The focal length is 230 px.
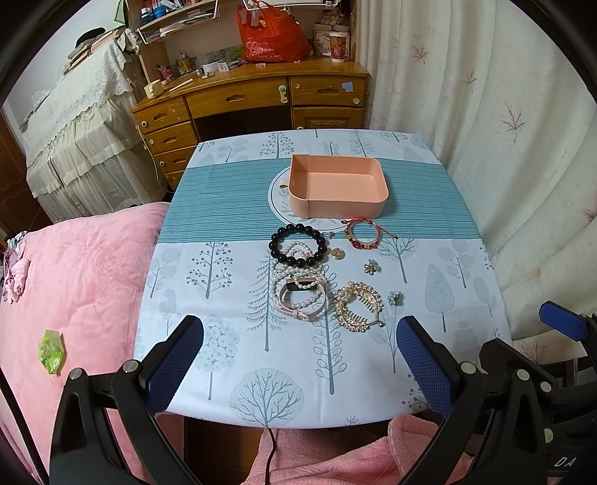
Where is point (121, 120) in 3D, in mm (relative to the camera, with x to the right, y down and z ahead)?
(-969, -731, 819)

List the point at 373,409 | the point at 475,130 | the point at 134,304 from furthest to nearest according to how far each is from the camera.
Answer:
the point at 134,304 → the point at 475,130 → the point at 373,409

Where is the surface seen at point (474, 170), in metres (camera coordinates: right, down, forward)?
(0.376, -0.176, 0.355)

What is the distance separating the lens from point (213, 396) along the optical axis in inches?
10.34

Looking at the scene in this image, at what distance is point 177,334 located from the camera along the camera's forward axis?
86 mm

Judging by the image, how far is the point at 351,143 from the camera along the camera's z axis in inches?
20.73

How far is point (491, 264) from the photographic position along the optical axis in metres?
0.331

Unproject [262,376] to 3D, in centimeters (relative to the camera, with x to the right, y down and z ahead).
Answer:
(-4.7, 16.7, 27.8)

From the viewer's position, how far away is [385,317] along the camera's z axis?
30.8cm

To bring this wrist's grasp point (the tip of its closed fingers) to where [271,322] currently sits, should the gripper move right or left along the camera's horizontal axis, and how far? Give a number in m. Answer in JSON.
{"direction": "left", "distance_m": 0.036}

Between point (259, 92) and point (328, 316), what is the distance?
973 millimetres

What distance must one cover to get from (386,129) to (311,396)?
82.1 cm

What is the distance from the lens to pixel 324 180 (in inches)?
17.85

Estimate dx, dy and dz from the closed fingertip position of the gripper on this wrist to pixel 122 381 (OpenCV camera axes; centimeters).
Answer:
(-6.2, 1.1, -7.6)

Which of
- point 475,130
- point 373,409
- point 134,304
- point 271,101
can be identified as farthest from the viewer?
point 271,101

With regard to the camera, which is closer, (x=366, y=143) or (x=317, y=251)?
(x=317, y=251)

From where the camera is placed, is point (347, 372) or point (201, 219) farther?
point (201, 219)

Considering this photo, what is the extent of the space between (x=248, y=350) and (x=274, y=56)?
1183 mm

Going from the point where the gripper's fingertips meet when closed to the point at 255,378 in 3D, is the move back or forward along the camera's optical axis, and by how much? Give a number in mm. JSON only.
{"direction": "forward", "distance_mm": 146}

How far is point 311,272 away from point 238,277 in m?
0.116

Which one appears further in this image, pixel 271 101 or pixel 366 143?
pixel 271 101

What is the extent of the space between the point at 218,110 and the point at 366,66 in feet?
2.371

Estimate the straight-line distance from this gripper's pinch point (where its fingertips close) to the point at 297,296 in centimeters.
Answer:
20.6

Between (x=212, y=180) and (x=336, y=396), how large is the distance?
0.488 m

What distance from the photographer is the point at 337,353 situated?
28.8 cm

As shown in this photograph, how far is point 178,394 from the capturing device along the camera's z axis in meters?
0.262

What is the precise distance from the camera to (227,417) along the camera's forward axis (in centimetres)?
24.7
